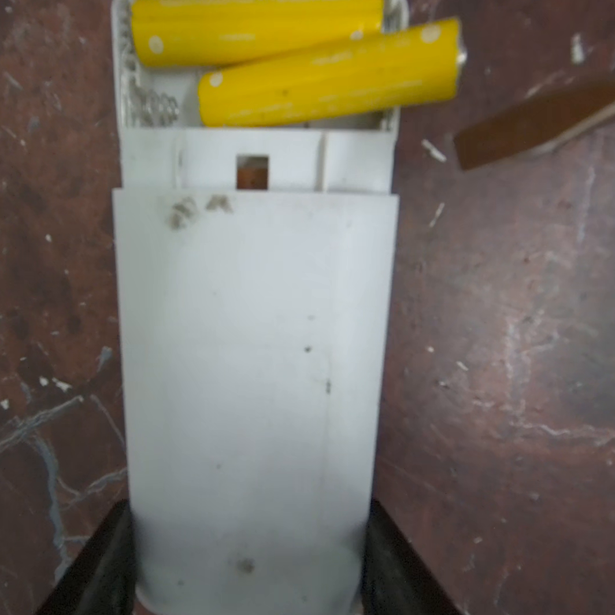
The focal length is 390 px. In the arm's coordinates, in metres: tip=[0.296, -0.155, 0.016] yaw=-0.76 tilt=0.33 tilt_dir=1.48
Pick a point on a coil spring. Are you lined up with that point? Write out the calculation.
Coil spring: at (153, 107)
Going straight down, the gripper lands at: (250, 527)
Error right in the picture ~ -0.018 m
Error up in the picture ~ 0.088 m
Picture right, in the arm's axes = (cos(yaw), sin(yaw)) = (cos(-0.76), sin(-0.76)) = (0.725, -0.689)
Picture up, in the arm's axes = (-sin(yaw), cos(yaw)) = (0.689, 0.725)
Move = error right * picture right + error up * picture up = -0.018 * (0.725, -0.689) + 0.088 * (0.689, 0.725) = (0.048, 0.076) m
Goal = tip + move = (0.296, -0.155) + (0.048, 0.076) = (0.344, -0.079) m
Length of the move = sqrt(0.048**2 + 0.076**2) = 0.090 m
Lined up (within 0.02 m)? 0.090 >= 0.02, so no
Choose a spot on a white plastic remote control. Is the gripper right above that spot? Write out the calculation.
White plastic remote control: at (253, 347)
Going straight down, the gripper lands at: (250, 527)
Error right in the picture ~ 0.003 m
Error up in the picture ~ 0.046 m
Picture right, in the arm's axes = (cos(yaw), sin(yaw)) = (cos(-0.76), sin(-0.76)) = (0.725, -0.689)
Picture up, in the arm's axes = (-sin(yaw), cos(yaw)) = (0.689, 0.725)
Move = error right * picture right + error up * picture up = 0.003 * (0.725, -0.689) + 0.046 * (0.689, 0.725) = (0.034, 0.031) m
Goal = tip + move = (0.296, -0.155) + (0.034, 0.031) = (0.330, -0.124) m
Length of the move = sqrt(0.034**2 + 0.031**2) = 0.046 m
Lined up (within 0.02 m)? 0.046 >= 0.02, so no
